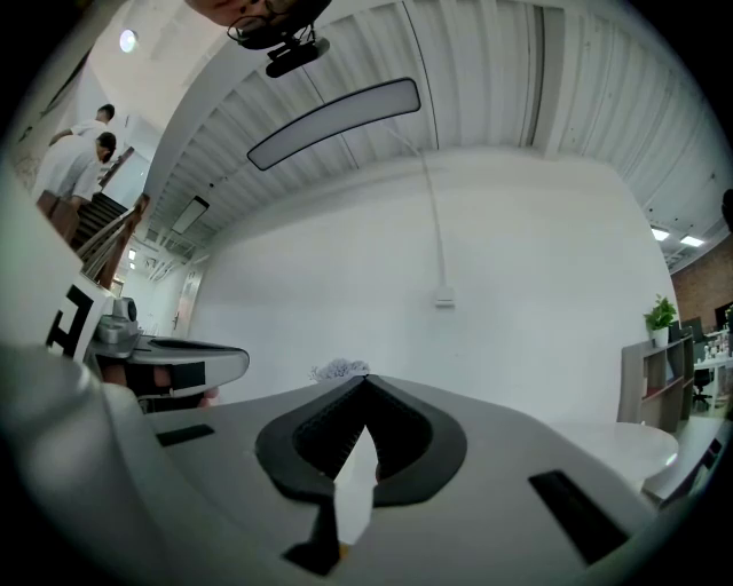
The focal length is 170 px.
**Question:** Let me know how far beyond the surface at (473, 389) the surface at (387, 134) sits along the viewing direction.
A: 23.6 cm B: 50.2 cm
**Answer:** B

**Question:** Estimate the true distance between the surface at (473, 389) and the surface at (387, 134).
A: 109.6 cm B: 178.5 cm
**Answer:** B

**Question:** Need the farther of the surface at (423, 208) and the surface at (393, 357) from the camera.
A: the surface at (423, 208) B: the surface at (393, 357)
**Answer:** A

